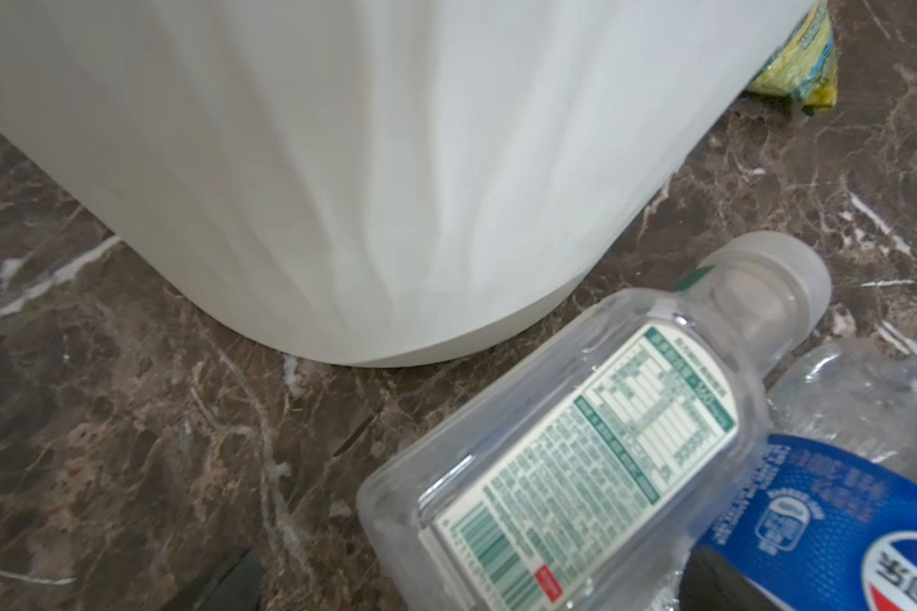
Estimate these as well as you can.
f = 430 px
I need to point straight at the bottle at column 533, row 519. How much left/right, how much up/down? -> 1.4 cm right / 1.5 cm up
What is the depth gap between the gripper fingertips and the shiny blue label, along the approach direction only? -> 0.6 cm
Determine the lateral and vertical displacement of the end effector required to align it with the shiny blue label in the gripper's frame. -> 8.9 cm right / 0.0 cm up
